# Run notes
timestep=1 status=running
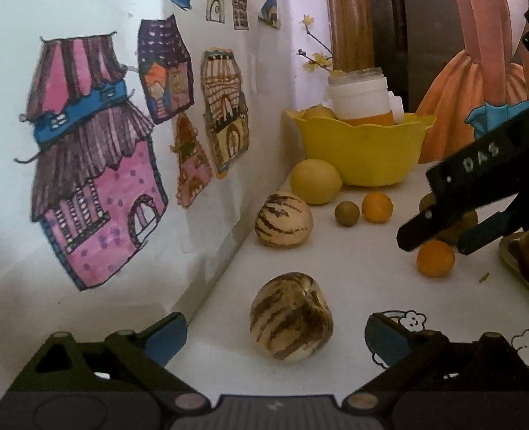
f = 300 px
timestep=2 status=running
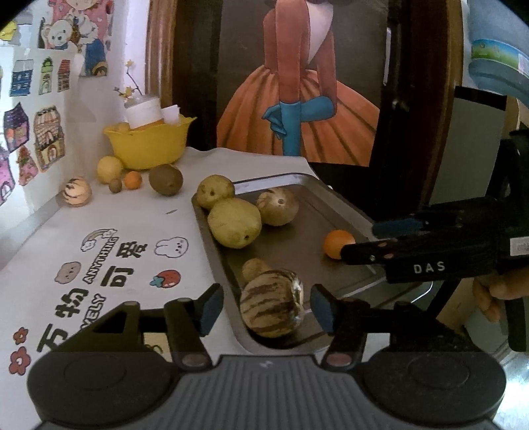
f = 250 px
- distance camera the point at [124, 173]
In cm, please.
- Around 45.5 centimetres.
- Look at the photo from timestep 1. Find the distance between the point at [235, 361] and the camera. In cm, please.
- It's roughly 16.1 centimetres from the lens.
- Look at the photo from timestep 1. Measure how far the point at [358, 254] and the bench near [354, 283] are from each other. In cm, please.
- About 4.2 centimetres, straight-line.
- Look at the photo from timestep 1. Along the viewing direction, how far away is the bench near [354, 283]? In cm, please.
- Depth: 22.0 centimetres.
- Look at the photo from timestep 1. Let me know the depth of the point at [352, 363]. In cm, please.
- That's 15.2 centimetres.
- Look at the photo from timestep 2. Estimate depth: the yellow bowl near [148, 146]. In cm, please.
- Close to 42.4 centimetres.
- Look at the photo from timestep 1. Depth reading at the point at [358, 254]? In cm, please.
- It's roughly 25.5 centimetres from the lens.
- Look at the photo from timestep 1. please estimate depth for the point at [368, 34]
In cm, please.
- 42.0 centimetres or so.
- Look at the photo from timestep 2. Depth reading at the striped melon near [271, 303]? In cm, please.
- It's 15.4 centimetres away.
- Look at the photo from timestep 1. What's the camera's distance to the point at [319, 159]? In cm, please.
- Its depth is about 38.1 centimetres.
